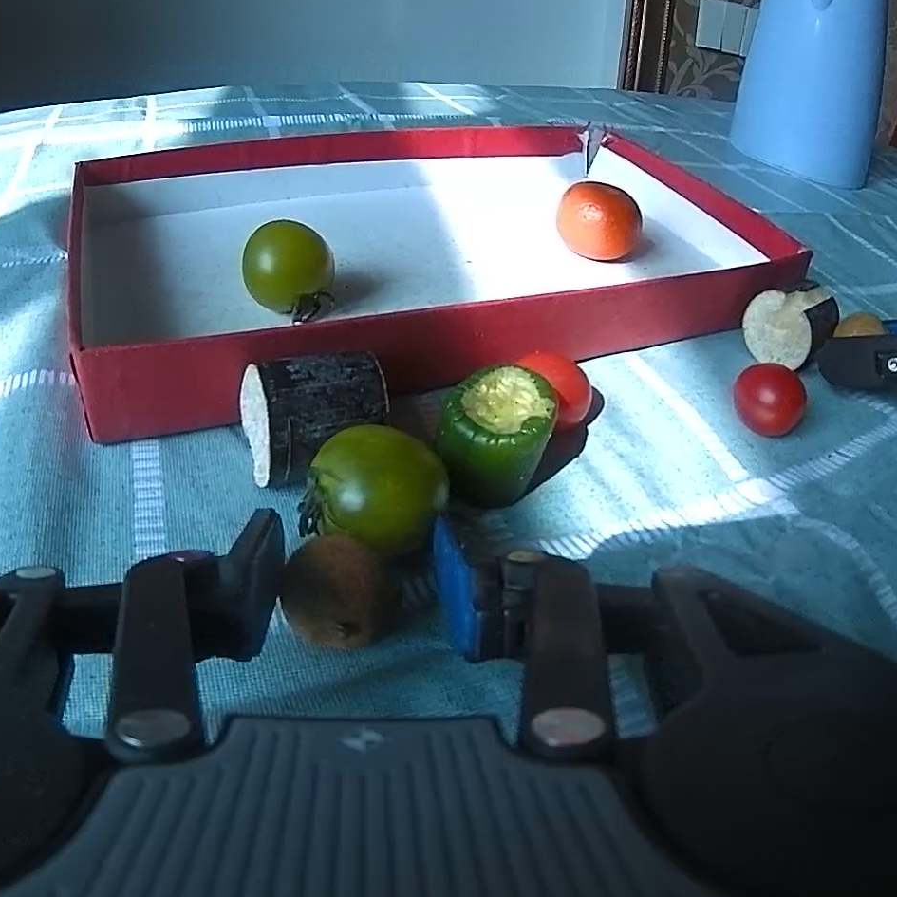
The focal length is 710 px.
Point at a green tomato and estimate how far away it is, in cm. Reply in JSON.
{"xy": [288, 265], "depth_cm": 25.6}
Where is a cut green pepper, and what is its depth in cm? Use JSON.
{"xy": [494, 438], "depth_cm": 18.2}
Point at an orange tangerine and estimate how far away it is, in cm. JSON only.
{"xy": [598, 219], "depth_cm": 31.9}
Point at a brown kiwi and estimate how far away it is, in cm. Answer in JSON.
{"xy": [340, 592], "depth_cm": 13.4}
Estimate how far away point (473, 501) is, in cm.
19.2
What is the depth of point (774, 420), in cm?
21.5
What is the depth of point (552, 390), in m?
0.193
